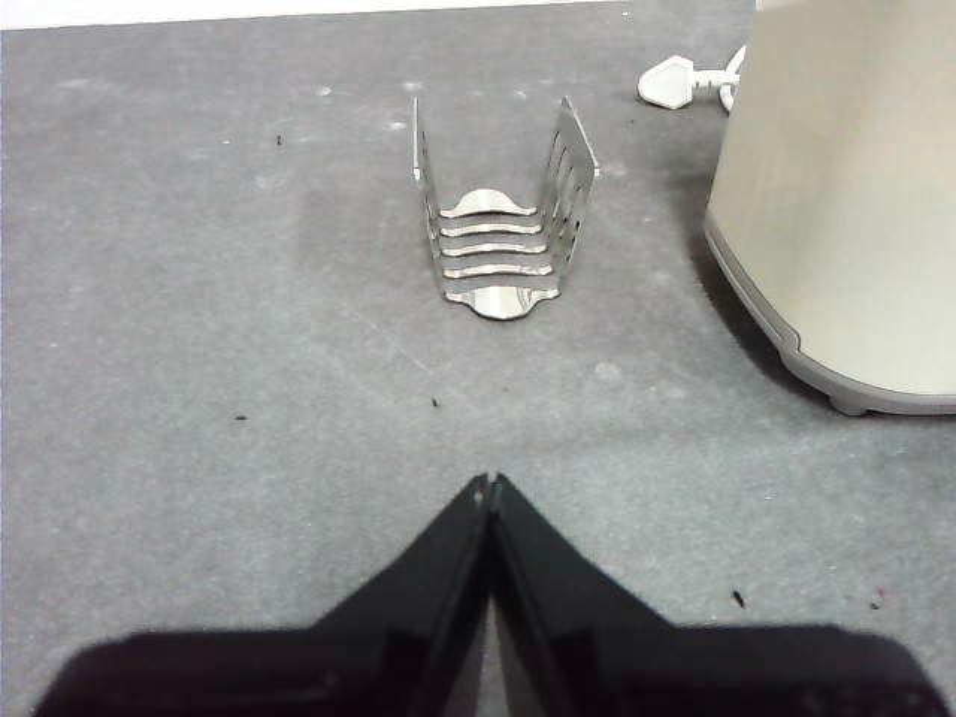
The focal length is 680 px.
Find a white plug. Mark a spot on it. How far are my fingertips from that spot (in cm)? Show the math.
Where the fingertips would meet: pixel (488, 496), depth ≈ 13.3 cm
White plug: pixel (668, 85), depth ≈ 47.5 cm
Forward = object depth - fingertip depth = 47.5 - 13.3 = 34.2 cm
Right of the fingertips ≈ 12.5 cm
Down from the fingertips ≈ -21.8 cm
Straight-line distance = √(forward² + right² + down²) = √(34.2² + 12.5² + (-21.8)²) = 42.4 cm
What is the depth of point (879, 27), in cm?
18.7
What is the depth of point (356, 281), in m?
0.322
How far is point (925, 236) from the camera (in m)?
0.198
